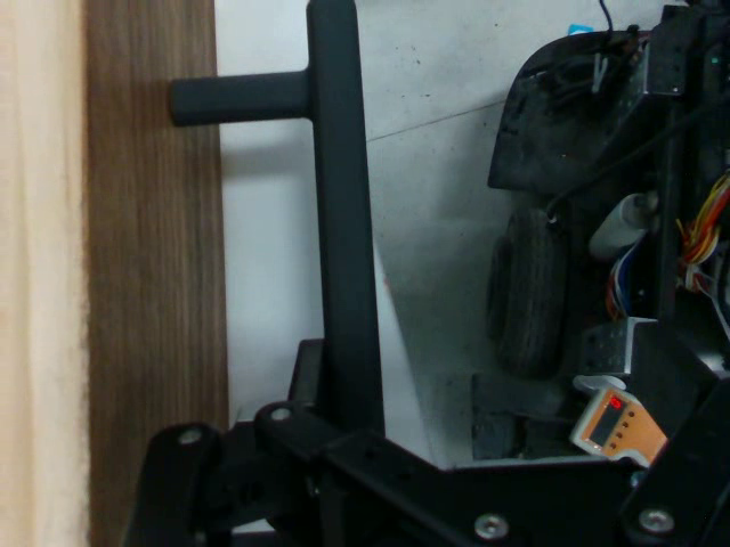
Query: What's the range from the camera to the handle at (x=343, y=218)?
Result: About 182 millimetres from the camera.
Query: Camera distance of the wheeled machine at (x=605, y=262)?
Result: The camera is 615 millimetres from the wheeled machine at (x=605, y=262).
Query: What's the camera depth reading for the point at (x=670, y=173)?
Result: Roughly 494 millimetres.
Query: Which of the point at (x=549, y=328) and the point at (x=159, y=474) is the camera farther from?
Result: The farther one is the point at (x=549, y=328).
Query: distance from the wheeled machine at (x=605, y=262) to the handle at (x=343, y=218)?
Result: It comes to 485 millimetres.
Query: distance camera the point at (x=514, y=340)
Result: That's 631 millimetres.
Query: Camera-wise, the point at (x=236, y=386) or the point at (x=349, y=302), which is closer?
Result: Closer: the point at (x=349, y=302)
Query: Where along the depth axis is the point at (x=518, y=296), counting from the camera?
Result: The depth is 623 millimetres.
